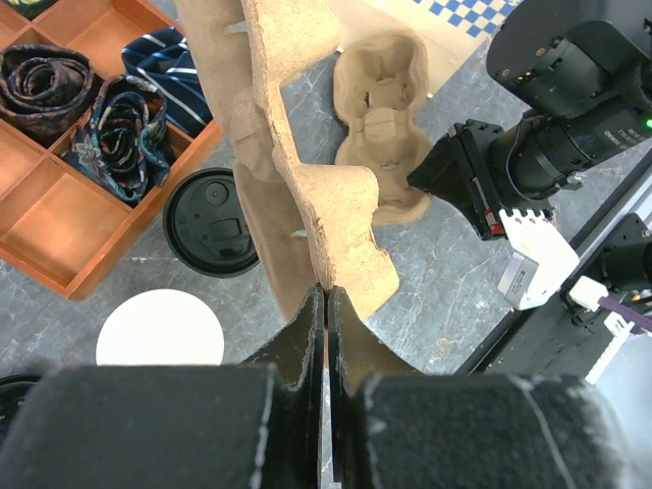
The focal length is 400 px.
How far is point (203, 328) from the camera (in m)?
0.309
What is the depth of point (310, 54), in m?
0.148
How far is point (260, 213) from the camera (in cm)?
16.8
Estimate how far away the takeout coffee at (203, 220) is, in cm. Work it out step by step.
Real span ~ 8.5 cm
Endpoints: (190, 175), (221, 277)
Apparent span = sqrt((221 - 190)**2 + (277 - 175)**2) = 107 px
Distance from the camera = focal length * real span / apparent span = 400 * 8.5 / 107 = 31.8 cm
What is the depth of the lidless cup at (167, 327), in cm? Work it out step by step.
Real span ~ 8.4 cm
Endpoints: (102, 327), (221, 327)
Apparent span = 221 - 102 = 119 px
Distance from the camera = focal length * real span / apparent span = 400 * 8.4 / 119 = 28.2 cm
